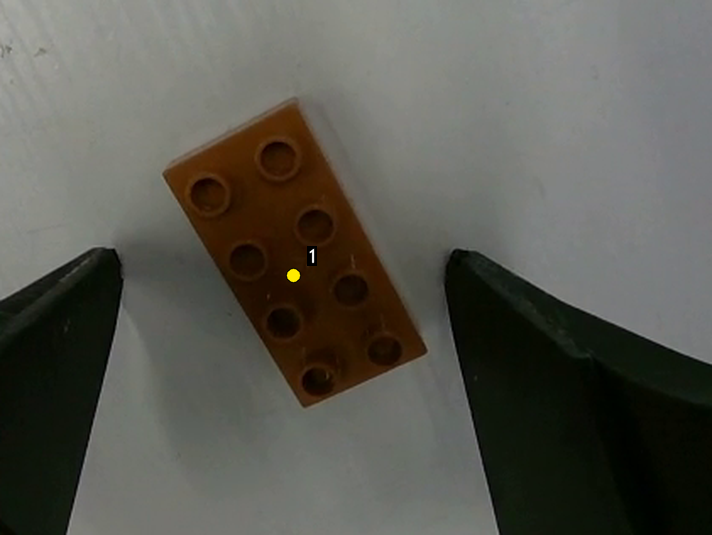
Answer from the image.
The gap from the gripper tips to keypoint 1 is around 1 cm.
